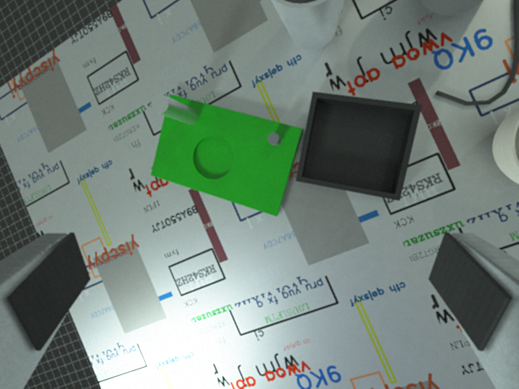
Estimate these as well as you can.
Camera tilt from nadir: 14 degrees
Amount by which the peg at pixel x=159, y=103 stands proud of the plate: 0.062 m
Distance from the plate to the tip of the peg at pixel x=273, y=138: 0.016 m
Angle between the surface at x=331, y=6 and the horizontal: 84 degrees
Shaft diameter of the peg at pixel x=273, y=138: 0.011 m
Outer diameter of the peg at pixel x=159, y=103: 0.017 m
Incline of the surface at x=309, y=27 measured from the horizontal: 84 degrees
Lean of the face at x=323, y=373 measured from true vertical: 90 degrees
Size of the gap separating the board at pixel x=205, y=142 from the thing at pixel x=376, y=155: 0.004 m
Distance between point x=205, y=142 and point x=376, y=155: 0.177 m
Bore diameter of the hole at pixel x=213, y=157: 0.046 m
